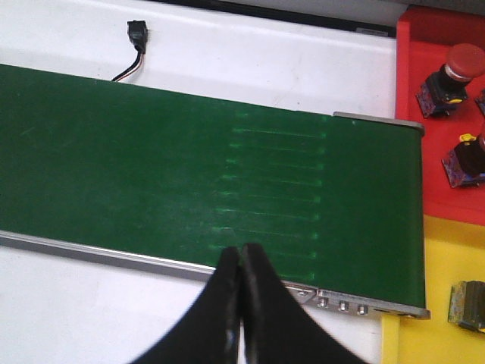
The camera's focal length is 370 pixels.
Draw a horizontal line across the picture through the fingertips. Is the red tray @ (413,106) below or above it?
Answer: Above.
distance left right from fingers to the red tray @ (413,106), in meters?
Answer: Right by 0.183 meters.
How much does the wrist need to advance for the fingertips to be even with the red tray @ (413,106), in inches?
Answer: 12.3 inches.
